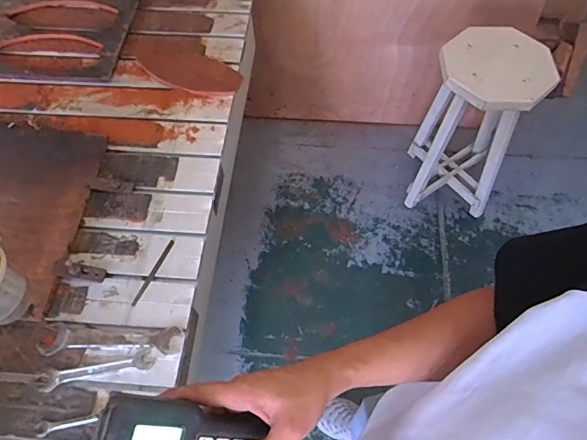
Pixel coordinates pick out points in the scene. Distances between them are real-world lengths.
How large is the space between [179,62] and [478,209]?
123.4 cm

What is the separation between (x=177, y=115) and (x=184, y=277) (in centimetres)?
42.5

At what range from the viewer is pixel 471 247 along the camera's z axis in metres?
1.69

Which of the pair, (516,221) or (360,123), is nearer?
(516,221)

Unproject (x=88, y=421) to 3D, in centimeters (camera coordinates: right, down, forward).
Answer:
(-34.3, 33.8, 74.1)

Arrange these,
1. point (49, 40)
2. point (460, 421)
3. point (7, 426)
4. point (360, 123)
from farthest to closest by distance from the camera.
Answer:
1. point (360, 123)
2. point (49, 40)
3. point (7, 426)
4. point (460, 421)

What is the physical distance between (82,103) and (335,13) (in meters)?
1.01

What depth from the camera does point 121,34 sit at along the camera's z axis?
45.96 inches

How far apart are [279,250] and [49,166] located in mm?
897

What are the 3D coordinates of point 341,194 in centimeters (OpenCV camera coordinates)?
(19.8, -10.3, 182.6)

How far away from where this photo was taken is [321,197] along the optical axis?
1829 mm

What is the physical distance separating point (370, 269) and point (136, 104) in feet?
3.29

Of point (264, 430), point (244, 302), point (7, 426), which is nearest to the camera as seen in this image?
point (264, 430)

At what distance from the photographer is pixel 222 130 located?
40.90 inches

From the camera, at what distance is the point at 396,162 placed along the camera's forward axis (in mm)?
1875

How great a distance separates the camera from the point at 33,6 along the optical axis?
1265mm

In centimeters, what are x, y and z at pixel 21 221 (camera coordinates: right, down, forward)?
(-56.1, 0.3, 91.9)

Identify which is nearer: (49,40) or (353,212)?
(49,40)

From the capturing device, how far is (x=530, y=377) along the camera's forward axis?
29.4cm

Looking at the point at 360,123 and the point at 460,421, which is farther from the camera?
the point at 360,123

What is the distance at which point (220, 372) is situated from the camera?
1491mm

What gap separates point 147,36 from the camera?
3.943 feet

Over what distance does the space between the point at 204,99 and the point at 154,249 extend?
0.41 m
